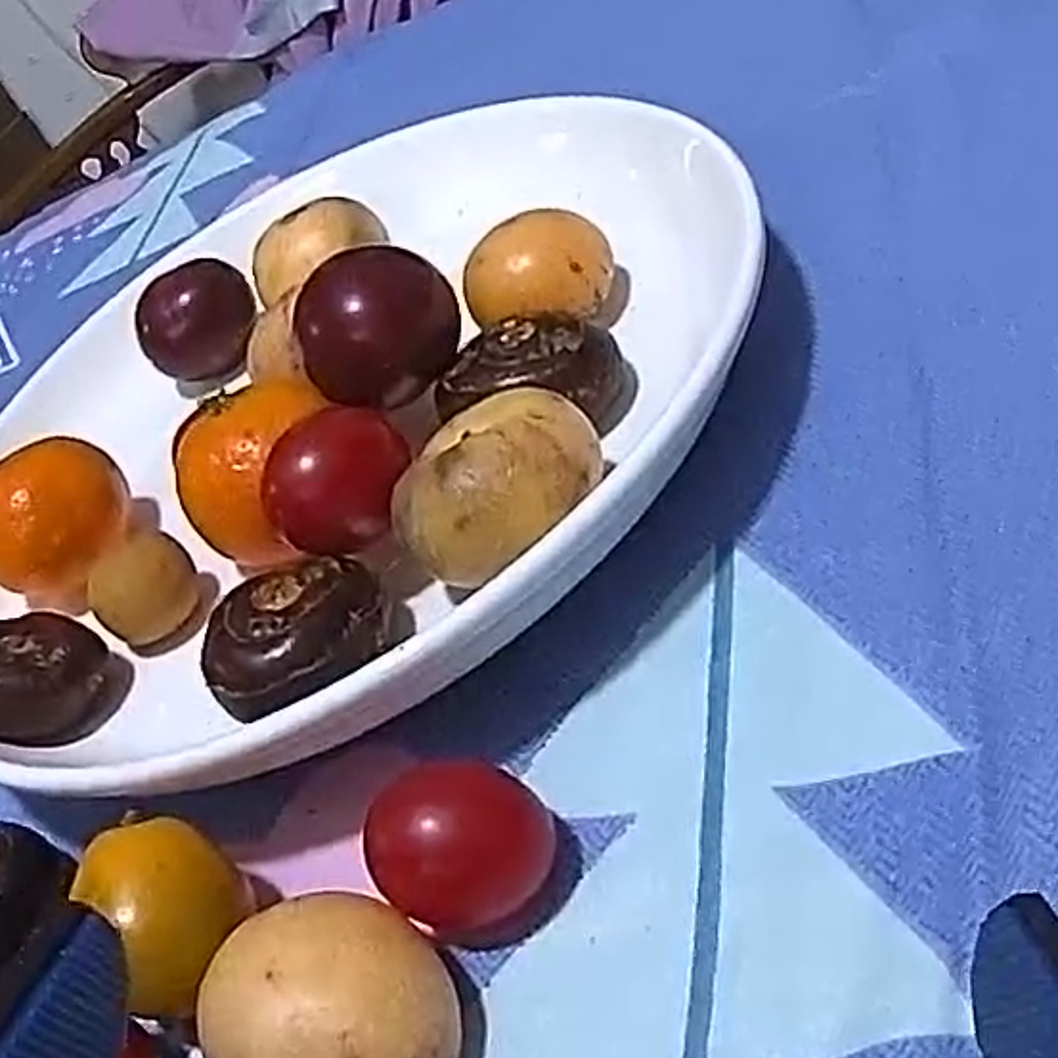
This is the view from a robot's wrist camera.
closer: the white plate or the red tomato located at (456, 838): the red tomato
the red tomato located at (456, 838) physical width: 1.2 in
